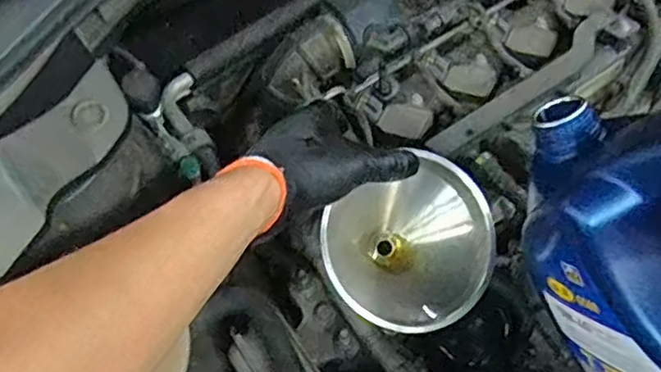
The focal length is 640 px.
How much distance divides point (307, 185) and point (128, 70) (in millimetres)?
349

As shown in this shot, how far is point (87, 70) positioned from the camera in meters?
0.532

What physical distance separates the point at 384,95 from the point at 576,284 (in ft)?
1.158

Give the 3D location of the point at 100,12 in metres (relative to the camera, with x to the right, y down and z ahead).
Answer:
(-0.189, -0.143, 0.528)

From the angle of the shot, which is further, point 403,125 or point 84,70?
point 403,125

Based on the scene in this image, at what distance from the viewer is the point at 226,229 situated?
40.0 cm

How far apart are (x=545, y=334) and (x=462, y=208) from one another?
6.56 inches

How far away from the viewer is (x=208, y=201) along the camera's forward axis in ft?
1.314

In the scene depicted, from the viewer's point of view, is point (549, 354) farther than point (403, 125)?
No

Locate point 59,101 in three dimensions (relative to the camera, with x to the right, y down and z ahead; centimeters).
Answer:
(-21.6, -6.8, 51.2)

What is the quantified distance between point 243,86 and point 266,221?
602 mm

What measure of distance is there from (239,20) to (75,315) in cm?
61.8

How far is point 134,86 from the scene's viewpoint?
0.705 metres

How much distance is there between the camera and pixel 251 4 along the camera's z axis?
86.0 centimetres

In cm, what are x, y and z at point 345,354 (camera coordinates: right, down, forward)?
(1.6, 17.7, 67.4)

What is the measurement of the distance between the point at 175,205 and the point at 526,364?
1.290 ft

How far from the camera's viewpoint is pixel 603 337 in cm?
42.7

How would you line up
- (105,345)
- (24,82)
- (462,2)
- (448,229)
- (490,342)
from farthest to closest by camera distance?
1. (462,2)
2. (490,342)
3. (448,229)
4. (24,82)
5. (105,345)

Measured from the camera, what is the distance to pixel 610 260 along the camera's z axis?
0.380m

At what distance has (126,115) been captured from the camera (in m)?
0.532

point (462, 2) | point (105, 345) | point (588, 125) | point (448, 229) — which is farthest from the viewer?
point (462, 2)

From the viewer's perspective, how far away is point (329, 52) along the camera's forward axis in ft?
2.524
